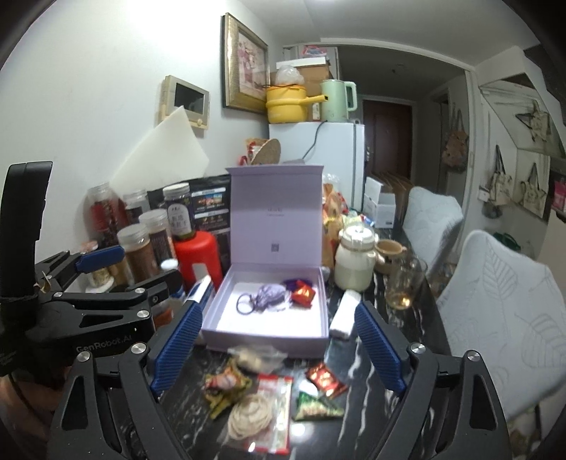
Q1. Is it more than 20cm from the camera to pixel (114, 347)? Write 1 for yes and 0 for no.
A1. 0

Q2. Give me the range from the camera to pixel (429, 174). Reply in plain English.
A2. Somewhere near 262.6cm.

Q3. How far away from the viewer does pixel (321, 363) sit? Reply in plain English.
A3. Somewhere near 32.3cm.

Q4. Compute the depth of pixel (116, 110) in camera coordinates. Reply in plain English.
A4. Maybe 35.0cm.

